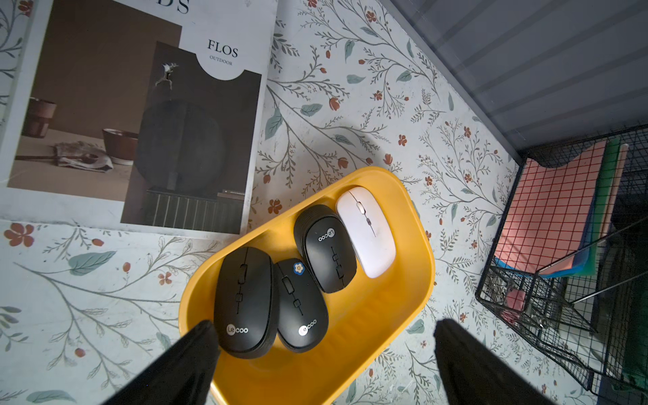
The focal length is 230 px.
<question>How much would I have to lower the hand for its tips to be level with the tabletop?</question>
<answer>178 mm</answer>
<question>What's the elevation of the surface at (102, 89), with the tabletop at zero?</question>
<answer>39 mm</answer>
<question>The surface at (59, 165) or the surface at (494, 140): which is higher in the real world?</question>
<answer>The surface at (59, 165)</answer>
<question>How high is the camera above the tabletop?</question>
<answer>269 mm</answer>
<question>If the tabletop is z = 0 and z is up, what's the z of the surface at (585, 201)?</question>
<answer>101 mm</answer>
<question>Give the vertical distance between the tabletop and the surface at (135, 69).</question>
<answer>40 mm</answer>
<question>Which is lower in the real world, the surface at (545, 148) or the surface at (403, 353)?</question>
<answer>The surface at (403, 353)</answer>
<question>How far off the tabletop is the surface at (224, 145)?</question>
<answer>42 mm</answer>
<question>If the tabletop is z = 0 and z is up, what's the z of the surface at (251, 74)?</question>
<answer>44 mm</answer>
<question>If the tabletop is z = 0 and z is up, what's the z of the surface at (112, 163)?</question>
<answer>39 mm</answer>
